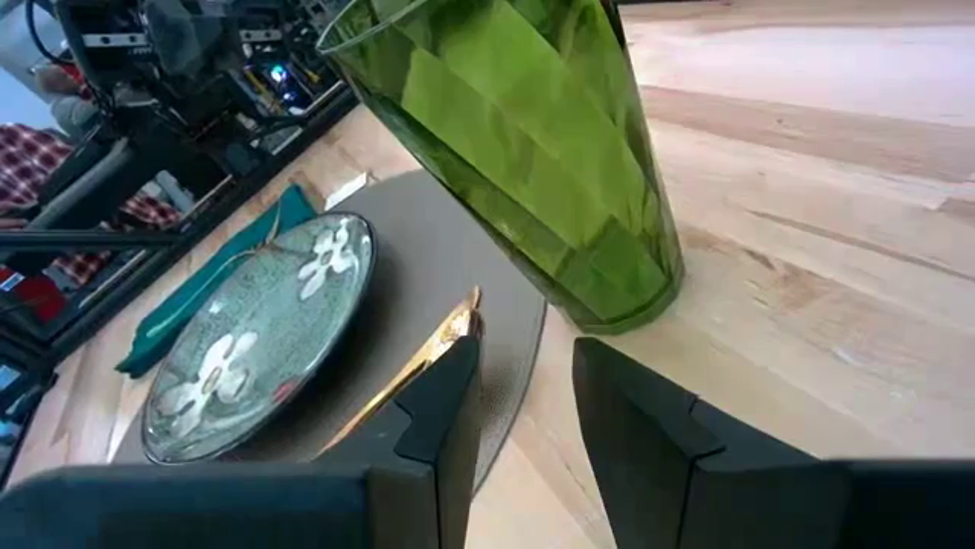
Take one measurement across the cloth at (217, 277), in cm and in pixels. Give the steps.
True size ≈ 23.4 cm
Edge pixels: (119, 370), (304, 197)
Size in pixels = √((304 − 119)² + (370 − 197)²) = 253 px
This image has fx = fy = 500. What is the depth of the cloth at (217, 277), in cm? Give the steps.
Distance from the camera = focal length × true size / size in pixels = 500 × 23.4 / 253 = 46.2 cm
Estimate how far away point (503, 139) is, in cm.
14.3
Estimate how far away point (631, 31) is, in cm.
39.3
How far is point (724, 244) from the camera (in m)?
0.22
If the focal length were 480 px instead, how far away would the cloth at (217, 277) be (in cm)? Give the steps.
Distance from the camera = focal length × true size / size in pixels = 480 × 23.4 / 253 = 44.4 cm
